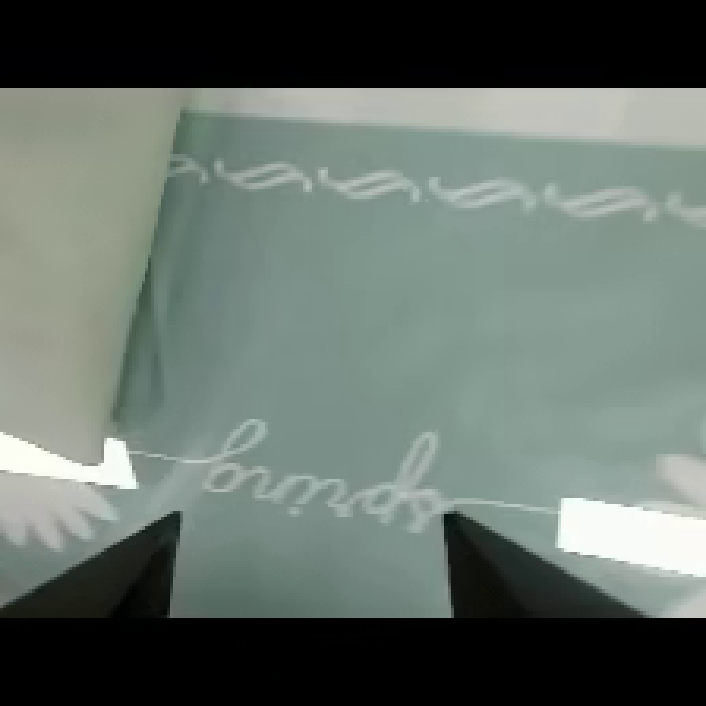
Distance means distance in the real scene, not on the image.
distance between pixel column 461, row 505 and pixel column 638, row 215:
5 inches
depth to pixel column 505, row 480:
10 inches
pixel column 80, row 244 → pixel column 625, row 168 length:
7 inches
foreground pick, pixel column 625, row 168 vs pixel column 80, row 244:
Pixel column 625, row 168
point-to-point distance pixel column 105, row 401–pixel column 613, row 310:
8 inches
